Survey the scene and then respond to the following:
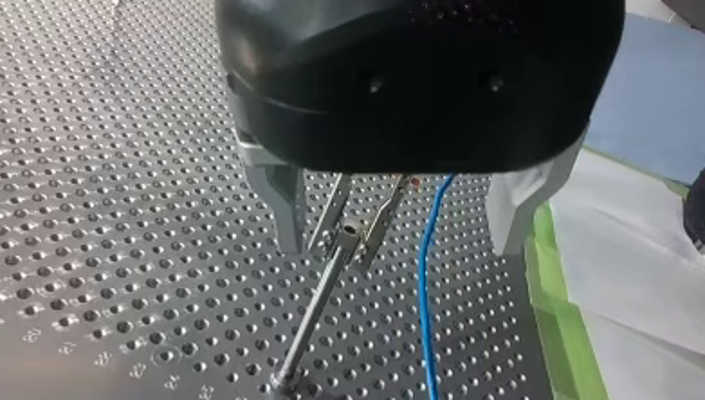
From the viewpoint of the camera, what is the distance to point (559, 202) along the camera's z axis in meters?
0.689

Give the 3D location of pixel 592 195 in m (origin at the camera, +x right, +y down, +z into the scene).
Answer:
(0.327, -0.006, 0.747)

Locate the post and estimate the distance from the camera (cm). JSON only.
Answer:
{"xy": [318, 310], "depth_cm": 29.7}

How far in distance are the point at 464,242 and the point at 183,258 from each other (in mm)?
267

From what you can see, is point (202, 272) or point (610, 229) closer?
point (202, 272)

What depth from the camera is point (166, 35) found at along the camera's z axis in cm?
67.1

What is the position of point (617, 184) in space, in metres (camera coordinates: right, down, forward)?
(0.395, -0.023, 0.818)

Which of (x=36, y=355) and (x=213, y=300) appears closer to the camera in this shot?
(x=36, y=355)

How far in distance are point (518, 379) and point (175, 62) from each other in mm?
484

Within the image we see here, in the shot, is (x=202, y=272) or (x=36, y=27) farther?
(x=36, y=27)

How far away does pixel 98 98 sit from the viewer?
1.681ft

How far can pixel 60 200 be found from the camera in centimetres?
39.2

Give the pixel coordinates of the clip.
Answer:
[357,226]

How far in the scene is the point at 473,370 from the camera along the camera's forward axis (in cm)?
39.4

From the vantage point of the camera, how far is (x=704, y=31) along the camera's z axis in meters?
1.198

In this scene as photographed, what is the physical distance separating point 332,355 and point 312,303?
0.270 ft

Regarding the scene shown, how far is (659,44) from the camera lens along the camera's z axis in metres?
1.185

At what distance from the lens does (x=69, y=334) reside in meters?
0.311

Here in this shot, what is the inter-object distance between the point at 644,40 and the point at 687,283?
0.727 m
